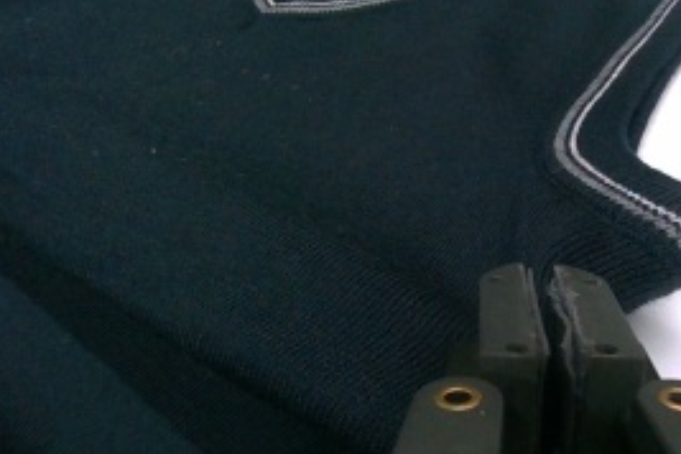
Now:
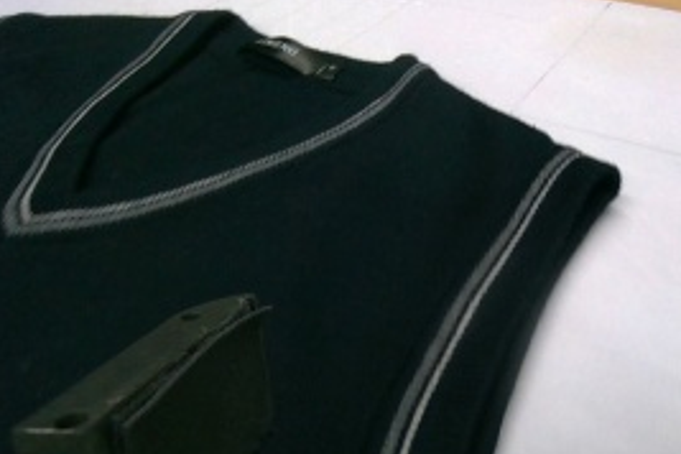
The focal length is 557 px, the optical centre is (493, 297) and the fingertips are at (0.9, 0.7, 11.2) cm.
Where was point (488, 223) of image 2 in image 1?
[629, 21]
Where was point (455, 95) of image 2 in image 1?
out of view
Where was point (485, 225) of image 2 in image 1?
[628, 22]
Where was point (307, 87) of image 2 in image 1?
out of view
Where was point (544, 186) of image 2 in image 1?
out of view
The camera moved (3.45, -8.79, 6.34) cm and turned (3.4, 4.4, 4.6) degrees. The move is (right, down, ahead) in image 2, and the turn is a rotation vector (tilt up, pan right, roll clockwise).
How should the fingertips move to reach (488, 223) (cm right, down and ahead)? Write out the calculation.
In image 1: (629, 21)
Lens distortion: small
Without the rotation = (629, 21) rotated by (-3.4, -4.4, -4.6) degrees = (561, 57)
Disparity in y = 57 - 223 = -166 px
Pixels from centre = 57 - 297 = -240 px
Depth = (focal length * move down - pixels from centre * move ahead) / disparity = (557 * (-8.79) - (-240) * 6.34) / (-166) = (-4896.03 - (-1521.6)) / (-166) = -3374.43 / (-166) = 20.3 cm
Right of the camera = (x - centre x) * depth / focal length = (488 - 493) * 20.3 / 557 = -0.2 cm
Down from the camera = (y - centre y) * depth / focal length = (223 - 297) * 20.3 / 557 = -2.7 cm
From the fingertips = (right, down, depth) - fingertips = (-0.2, -2.7, 20.3) - (0.9, 0.7, 11.2) = (-1.1, -3.4, 9.1) cm
Between the fingers? no
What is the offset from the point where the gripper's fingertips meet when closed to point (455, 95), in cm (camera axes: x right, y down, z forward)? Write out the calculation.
In image 1: out of view, so can't triangulate
Depth by eye ~ 25.5 cm
Right of the camera = (x - centre x) * depth / focal length = (455 - 493) * 25.5 / 557 = -1.7 cm
Down from the camera = (y - centre y) * depth / focal length = (95 - 297) * 25.5 / 557 = -9.2 cm
From the fingertips = (right, down, depth) - fingertips = (-1.7, -9.2, 25.5) - (0.9, 0.7, 11.2) = (-2.6, -9.9, 14.3) cm
Between the fingers? no
